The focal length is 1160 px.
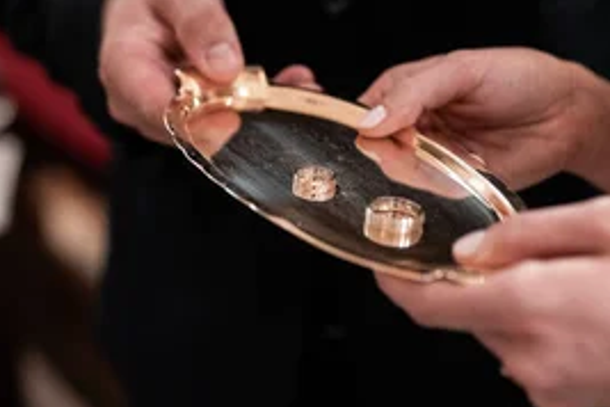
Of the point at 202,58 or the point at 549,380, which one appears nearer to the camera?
the point at 549,380

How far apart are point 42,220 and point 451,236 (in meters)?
1.67

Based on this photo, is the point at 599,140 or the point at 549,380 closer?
the point at 549,380

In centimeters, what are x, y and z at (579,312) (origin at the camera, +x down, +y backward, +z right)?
(4, -48, 11)

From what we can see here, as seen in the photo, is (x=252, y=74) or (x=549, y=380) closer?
(x=549, y=380)

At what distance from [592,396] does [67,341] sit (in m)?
1.65

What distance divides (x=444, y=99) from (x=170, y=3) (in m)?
0.24

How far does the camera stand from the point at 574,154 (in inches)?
29.8

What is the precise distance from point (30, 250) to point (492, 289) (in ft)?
5.66

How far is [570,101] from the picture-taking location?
759 millimetres

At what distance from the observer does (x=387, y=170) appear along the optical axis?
25.6 inches

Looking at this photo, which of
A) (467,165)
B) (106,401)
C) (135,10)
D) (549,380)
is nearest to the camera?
(549,380)

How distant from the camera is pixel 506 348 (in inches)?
20.3

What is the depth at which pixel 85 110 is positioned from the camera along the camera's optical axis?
1.04 metres

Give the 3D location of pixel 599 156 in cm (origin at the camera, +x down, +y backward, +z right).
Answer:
(-3, -77, 20)

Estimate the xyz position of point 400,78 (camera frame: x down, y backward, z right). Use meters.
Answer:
(-0.08, -0.70, 0.06)

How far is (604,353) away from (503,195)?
16cm

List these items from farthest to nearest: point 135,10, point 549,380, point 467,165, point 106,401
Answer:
point 106,401 > point 135,10 > point 467,165 > point 549,380

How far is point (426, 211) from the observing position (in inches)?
23.8

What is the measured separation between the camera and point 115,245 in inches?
44.2

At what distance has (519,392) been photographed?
1.01m

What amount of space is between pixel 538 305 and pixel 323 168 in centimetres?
19

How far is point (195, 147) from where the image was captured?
0.65m
